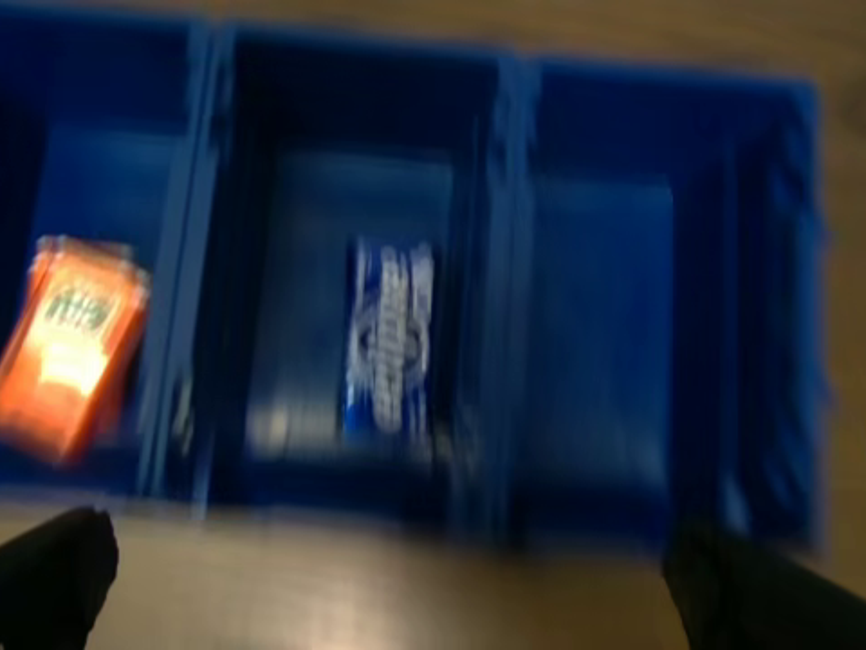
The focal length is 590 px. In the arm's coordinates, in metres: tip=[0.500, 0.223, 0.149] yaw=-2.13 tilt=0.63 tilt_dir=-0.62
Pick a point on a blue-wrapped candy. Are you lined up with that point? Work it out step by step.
Blue-wrapped candy: at (390, 334)
Where the gripper would land if lowered vertically: (382, 452)
Offset right in the image ≈ 0.001 m
Offset up in the image ≈ 0.045 m
Image right, in the arm's axes = (cos(yaw), sin(yaw)) = (cos(-2.13), sin(-2.13)) = (-0.531, -0.848)
Image up, in the arm's axes = (-sin(yaw), cos(yaw)) = (0.848, -0.531)
Move = offset right * image right + offset up * image up = 0.001 * (-0.531, -0.848) + 0.045 * (0.848, -0.531) = (0.038, -0.025) m
Target = tip + move = (0.500, 0.223) + (0.038, -0.025) = (0.538, 0.198) m
Distance to move = sqrt(0.038^2 + (-0.025)^2) = 0.045 m
Lined up (within 0.02 m)? 0.045 >= 0.02, so no
